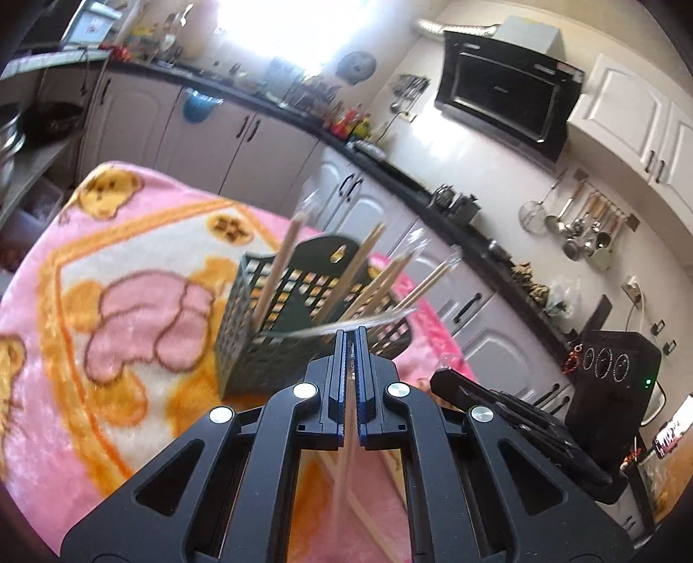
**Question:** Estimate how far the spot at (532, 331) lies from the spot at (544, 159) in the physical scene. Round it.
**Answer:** I get 91 cm.

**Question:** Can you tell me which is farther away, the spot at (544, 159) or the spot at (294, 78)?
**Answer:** The spot at (294, 78) is the more distant one.

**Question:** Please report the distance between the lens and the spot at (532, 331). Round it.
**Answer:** The depth is 63 cm.

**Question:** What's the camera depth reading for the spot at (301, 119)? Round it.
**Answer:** It's 128 cm away.

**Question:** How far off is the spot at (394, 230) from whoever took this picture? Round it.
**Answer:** 101 cm or so.

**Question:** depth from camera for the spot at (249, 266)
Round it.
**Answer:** 22 cm, roughly.

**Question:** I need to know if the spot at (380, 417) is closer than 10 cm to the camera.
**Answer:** Yes.

